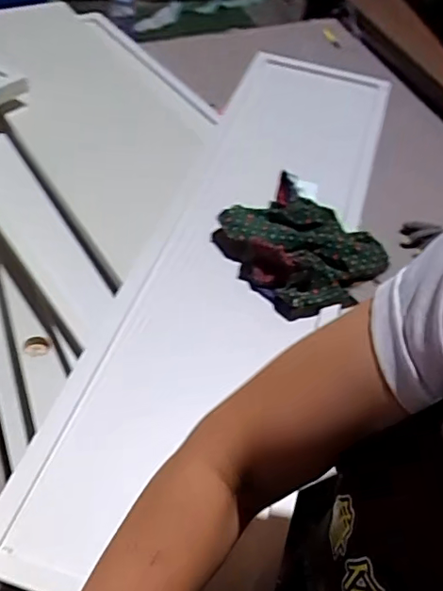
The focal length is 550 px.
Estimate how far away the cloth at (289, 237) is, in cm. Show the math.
Edges: (235, 205), (348, 308)
Physical span ≈ 18.9 cm
Span in pixels = √((348 - 235)² + (308 - 205)²) = 153 px
Depth = focal length · physical span / span in pixels = 550 · 18.9 / 153 = 67.9 cm
